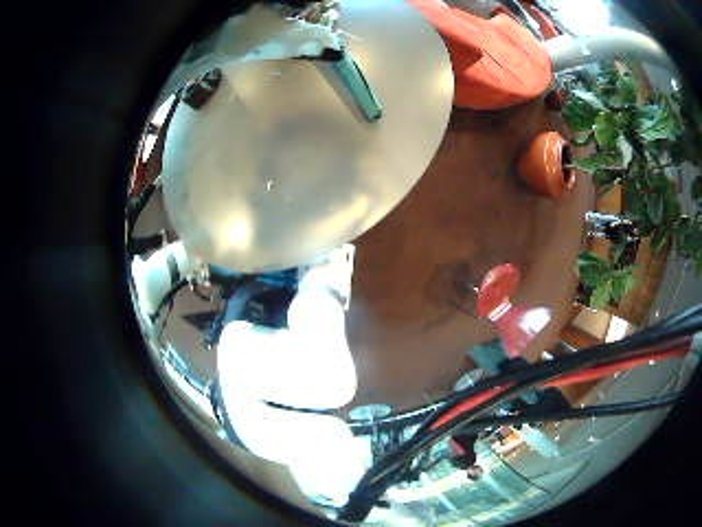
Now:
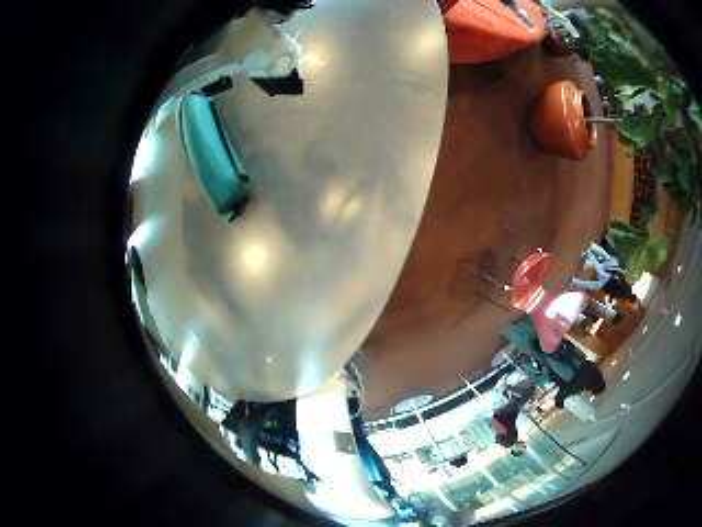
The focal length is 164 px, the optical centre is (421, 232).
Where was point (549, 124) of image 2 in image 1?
[533, 165]
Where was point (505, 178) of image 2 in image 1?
[489, 205]
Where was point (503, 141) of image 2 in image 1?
[492, 175]
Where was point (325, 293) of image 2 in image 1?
[390, 175]
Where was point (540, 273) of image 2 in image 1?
[509, 289]
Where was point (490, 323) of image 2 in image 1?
[459, 339]
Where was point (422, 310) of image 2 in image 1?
[399, 305]
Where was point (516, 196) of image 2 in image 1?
[496, 222]
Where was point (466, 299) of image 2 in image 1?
[440, 305]
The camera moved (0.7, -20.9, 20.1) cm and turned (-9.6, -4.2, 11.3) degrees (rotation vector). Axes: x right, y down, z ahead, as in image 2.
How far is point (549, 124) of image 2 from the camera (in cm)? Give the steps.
In image 1: (533, 165)
Lens distortion: too large to triangulate
Depth by eye ≈ 86.3 cm
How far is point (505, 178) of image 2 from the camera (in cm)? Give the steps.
In image 1: (489, 205)
Lens distortion: too large to triangulate
Depth by eye ≈ 115.7 cm
